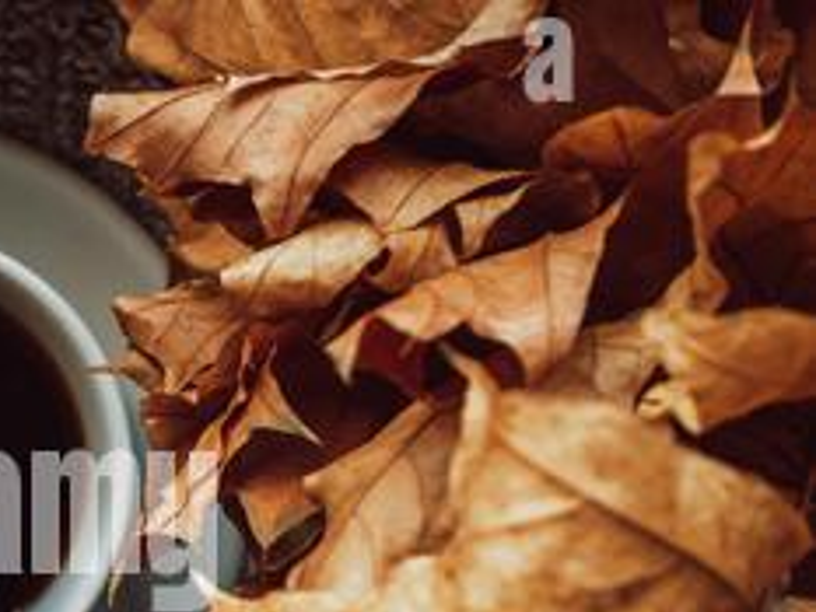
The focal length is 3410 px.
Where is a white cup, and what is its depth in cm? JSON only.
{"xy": [68, 361], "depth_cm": 63.3}
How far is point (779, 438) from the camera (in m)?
0.52
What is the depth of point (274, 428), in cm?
53.6
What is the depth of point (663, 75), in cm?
53.2
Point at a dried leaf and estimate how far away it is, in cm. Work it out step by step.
Pixel: (250, 134)
Endpoints: (89, 148), (408, 106)
Span in the image = sqrt((408 - 89)^2 + (148 - 106)^2) = 322 px
Real span: about 5.1 cm
Depth = focal length * real span / span in the image = 3410 * 5.1 / 322 = 54.0 cm
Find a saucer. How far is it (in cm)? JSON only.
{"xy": [22, 229], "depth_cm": 65.8}
